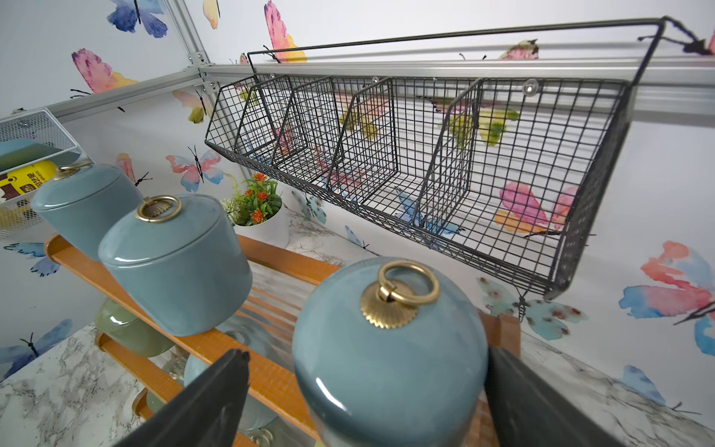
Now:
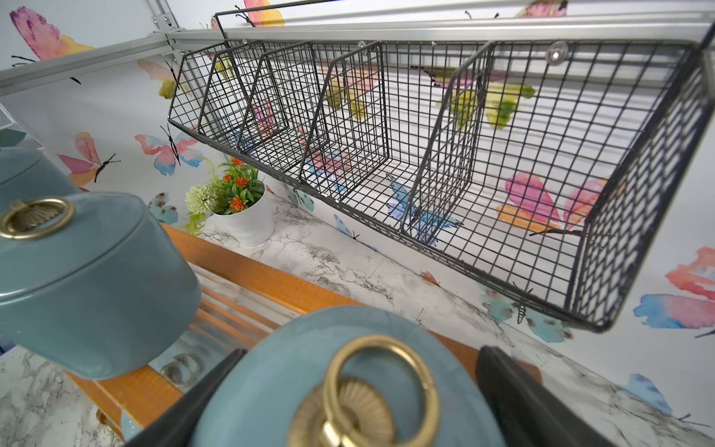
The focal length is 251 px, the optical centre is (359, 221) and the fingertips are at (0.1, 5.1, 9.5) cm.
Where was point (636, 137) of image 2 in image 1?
[596, 150]
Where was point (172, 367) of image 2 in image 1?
[231, 334]
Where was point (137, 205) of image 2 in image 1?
[216, 204]
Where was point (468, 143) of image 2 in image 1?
[464, 157]
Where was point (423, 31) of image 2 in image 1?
[426, 70]
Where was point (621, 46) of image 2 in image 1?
[577, 82]
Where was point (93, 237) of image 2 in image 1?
[194, 224]
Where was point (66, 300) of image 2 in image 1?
[174, 269]
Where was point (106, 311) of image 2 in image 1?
[197, 279]
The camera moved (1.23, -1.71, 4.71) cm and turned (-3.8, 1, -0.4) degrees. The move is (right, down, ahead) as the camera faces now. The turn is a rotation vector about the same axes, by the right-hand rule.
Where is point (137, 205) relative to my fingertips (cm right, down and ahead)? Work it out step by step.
In image 1: (216, 204)
Lens distortion: small
Corrected for the turn = (216, 204) rotated by (3.8, -1, 0.4) degrees = (209, 186)
Disparity in x = 209 − 137 = 72 px
Pixels from centre = 209 − 359 = -150 px
Depth = (focal length × move right − pixels from centre × move ahead) / disparity = (251 × 1.23 − (-150) × 4.71) / 72 = (308.73 − (-706.5)) / 72 = 1015.23 / 72 = 14.1 cm
Right of the camera = (x − centre x) × depth / focal length = (137 − 359) × 14.1 / 251 = -12.5 cm
Down from the camera = (y − centre y) × depth / focal length = (205 − 221) × 14.1 / 251 = -0.9 cm
From the fingertips = (right, down, depth) − fingertips = (-12.5, -0.9, 14.1) − (0.1, 5.1, 9.5) = (-12.6, -6.0, 4.6) cm
Between the fingers? no
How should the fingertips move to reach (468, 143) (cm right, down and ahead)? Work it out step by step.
In image 1: (464, 157)
Lens distortion: small
Corrected for the turn = (464, 157) rotated by (3.8, -1, 0.4) degrees = (461, 140)
Disparity in x = 461 − 468 = -7 px, too small to triangulate
Depth by eye ≈ 27.1 cm
Right of the camera ≈ 11.8 cm
Down from the camera ≈ -7.9 cm
From the fingertips = (right, down, depth) − fingertips = (11.8, -7.9, 27.1) − (0.1, 5.1, 9.5) = (11.7, -13.0, 17.6) cm
Between the fingers? no
